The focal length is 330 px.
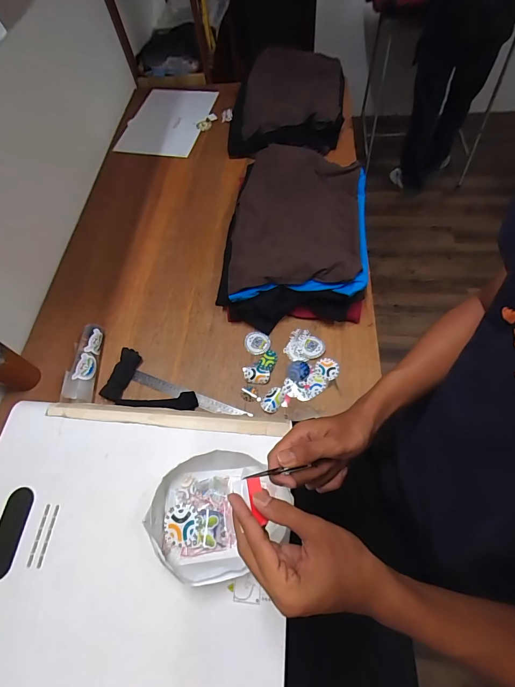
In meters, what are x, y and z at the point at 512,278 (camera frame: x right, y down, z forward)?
(0.236, -0.061, 0.303)

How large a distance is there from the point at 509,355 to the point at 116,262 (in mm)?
971

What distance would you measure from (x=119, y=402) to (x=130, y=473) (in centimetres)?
26.3

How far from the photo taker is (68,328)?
86.3 cm

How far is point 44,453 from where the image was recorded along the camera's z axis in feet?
1.784

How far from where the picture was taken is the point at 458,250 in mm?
1871

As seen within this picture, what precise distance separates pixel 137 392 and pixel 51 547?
1.100ft

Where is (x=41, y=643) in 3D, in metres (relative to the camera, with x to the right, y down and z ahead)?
(-0.286, 0.396, 0.431)

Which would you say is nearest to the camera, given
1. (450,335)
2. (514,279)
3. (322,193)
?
(514,279)

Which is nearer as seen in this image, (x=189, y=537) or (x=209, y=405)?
(x=189, y=537)

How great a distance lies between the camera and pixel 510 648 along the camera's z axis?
26.0 cm

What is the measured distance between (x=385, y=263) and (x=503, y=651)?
5.862ft

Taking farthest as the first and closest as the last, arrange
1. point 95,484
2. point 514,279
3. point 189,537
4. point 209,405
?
1. point 209,405
2. point 95,484
3. point 189,537
4. point 514,279

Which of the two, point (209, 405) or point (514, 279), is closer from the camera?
point (514, 279)

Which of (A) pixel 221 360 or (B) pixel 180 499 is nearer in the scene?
(B) pixel 180 499

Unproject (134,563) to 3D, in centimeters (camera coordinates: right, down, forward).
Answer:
(-17.7, 31.4, 46.7)

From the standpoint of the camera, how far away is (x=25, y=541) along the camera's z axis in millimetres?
489

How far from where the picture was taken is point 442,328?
429 millimetres

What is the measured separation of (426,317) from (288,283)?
4.033 ft

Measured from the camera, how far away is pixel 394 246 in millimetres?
1873

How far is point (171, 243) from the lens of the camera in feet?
3.109

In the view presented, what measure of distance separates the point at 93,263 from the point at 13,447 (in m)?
0.574

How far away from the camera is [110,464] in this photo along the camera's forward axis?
0.531m
